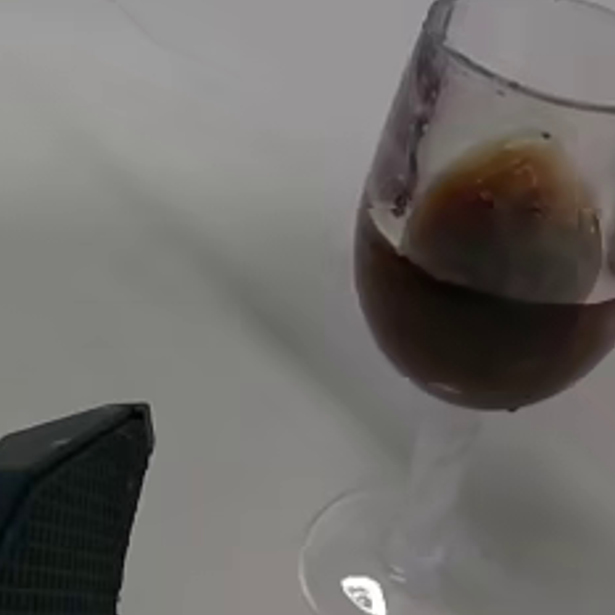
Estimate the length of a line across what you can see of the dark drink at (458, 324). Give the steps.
Physical size ≈ 5.6 cm
Edge pixels: (358, 297), (597, 362)
Size in pixels = √((597 - 358)² + (362 - 297)²) = 248 px
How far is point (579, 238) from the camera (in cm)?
20.8
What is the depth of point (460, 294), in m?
0.21
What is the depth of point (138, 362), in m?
0.38
